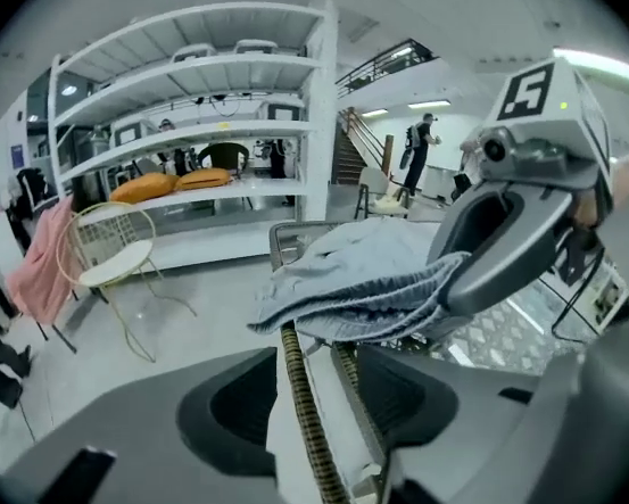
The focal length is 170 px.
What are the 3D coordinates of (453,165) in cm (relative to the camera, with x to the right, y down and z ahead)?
(304.1, -195.9, 300.5)

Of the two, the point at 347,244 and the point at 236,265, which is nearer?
the point at 347,244

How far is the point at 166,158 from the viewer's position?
3.875 ft

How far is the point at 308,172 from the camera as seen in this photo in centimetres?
151.3

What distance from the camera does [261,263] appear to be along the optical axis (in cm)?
140.7

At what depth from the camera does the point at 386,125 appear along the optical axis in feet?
13.94

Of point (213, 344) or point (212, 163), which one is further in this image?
point (212, 163)

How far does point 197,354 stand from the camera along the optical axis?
2.250ft

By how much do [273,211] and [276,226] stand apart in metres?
1.49

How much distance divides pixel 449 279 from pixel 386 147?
15.286ft

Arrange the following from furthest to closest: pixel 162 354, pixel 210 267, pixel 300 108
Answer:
pixel 210 267
pixel 300 108
pixel 162 354

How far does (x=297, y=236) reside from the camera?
0.36 metres

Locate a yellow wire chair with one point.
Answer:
(116, 248)

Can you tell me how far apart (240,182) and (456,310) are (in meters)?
1.45

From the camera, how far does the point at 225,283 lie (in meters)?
1.16

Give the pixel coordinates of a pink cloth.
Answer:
(42, 264)

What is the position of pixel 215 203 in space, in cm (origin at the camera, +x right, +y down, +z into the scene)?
(-118.7, -60.6, 187.9)

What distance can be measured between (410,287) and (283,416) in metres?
0.79

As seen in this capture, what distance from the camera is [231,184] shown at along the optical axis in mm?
1146
